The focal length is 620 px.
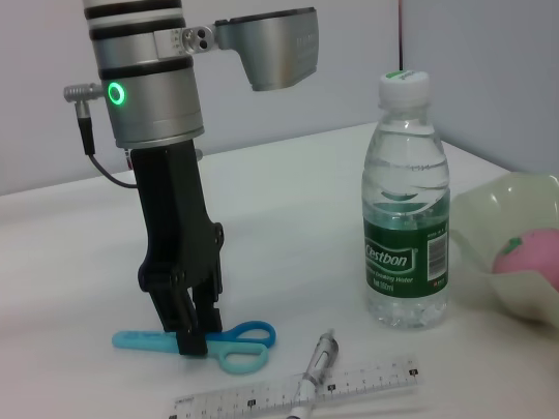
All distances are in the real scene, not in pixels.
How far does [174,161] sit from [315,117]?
54.9cm

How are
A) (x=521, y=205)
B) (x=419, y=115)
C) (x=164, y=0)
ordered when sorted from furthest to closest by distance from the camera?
(x=521, y=205) > (x=419, y=115) > (x=164, y=0)

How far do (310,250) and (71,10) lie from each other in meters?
0.418

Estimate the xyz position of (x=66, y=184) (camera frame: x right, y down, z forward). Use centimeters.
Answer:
(-26.8, -3.1, 80.1)

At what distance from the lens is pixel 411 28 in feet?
2.879

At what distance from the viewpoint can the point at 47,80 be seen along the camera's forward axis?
2.496 feet

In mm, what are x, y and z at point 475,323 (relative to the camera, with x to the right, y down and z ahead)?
(141, 82, 451)

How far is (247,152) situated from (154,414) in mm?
507

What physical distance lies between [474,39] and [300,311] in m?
0.431

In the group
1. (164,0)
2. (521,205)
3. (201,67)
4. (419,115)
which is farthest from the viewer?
(201,67)

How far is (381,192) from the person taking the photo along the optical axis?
1.361 ft

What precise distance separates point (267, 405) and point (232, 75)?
1.802ft

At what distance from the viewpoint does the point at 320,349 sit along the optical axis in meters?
0.423

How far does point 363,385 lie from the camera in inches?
14.77

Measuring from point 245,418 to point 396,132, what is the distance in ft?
0.668

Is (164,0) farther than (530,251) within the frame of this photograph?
No

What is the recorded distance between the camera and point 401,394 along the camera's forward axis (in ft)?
1.279

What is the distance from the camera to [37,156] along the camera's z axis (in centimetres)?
78.9

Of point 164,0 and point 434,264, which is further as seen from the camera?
point 434,264

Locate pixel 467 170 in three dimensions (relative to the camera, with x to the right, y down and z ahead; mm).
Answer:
(220, -46, 731)

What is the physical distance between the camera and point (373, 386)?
373mm

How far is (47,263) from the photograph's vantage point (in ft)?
1.982

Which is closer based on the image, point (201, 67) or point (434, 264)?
point (434, 264)
